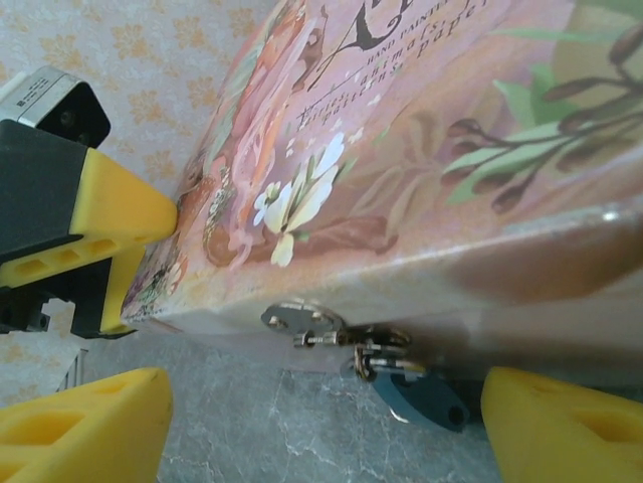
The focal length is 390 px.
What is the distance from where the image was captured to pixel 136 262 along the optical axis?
0.228 meters

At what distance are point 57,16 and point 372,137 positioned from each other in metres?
0.673

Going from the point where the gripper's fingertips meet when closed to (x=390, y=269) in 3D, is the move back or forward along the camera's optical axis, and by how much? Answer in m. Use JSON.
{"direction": "back", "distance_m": 0.036}

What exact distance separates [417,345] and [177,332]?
8.5 centimetres

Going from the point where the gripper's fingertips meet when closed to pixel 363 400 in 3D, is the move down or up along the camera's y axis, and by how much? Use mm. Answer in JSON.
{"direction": "down", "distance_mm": 30}

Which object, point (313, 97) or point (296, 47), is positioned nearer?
point (313, 97)

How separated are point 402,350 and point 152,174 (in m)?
0.644

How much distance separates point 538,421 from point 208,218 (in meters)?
0.106

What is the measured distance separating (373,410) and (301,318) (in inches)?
3.50

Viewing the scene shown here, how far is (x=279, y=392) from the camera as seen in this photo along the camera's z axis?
201 millimetres

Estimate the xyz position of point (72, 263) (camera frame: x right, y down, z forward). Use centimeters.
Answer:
(-9.5, 0.9, 14.7)

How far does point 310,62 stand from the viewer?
4.90 inches

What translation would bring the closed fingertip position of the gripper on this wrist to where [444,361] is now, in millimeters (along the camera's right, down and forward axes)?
(32, -2, 13)

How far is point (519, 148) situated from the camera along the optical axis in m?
0.049

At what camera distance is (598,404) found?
2.83 inches

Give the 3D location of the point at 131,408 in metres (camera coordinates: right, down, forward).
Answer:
(-0.038, 0.034, 0.077)

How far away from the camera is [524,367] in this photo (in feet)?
0.323

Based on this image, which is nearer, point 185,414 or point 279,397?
point 279,397

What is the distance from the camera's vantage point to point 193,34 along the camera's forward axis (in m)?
0.637

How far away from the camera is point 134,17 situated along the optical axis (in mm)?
592

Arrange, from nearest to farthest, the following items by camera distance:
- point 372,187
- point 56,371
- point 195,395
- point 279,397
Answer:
point 372,187
point 279,397
point 195,395
point 56,371

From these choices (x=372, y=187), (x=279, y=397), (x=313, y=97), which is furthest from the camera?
(x=279, y=397)

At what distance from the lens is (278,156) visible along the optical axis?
0.108m

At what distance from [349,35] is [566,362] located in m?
0.100

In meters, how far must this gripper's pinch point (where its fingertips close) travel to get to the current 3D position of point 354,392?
0.077

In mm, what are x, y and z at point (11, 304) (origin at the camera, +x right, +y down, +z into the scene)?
(-140, 29, 174)

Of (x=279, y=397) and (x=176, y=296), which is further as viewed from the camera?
(x=279, y=397)
